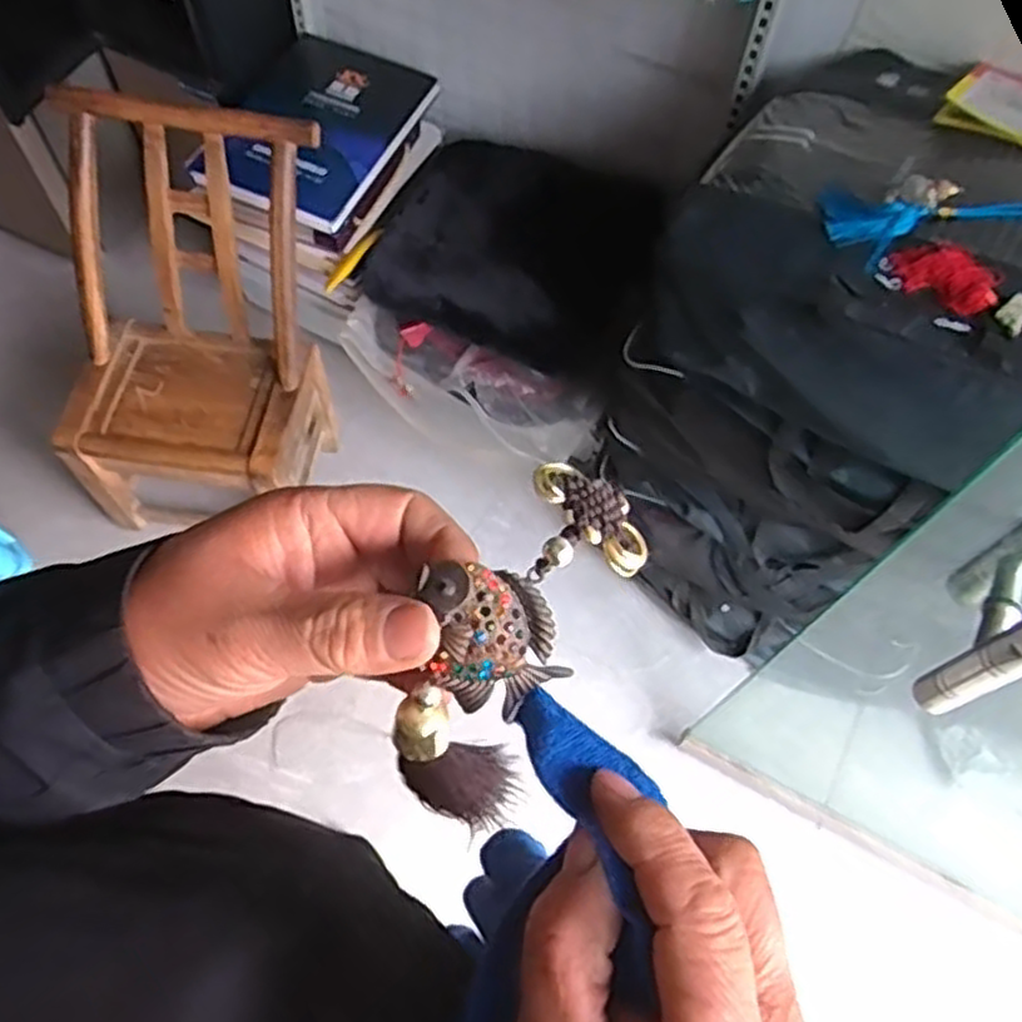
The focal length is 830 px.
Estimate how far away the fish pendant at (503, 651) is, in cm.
27.3
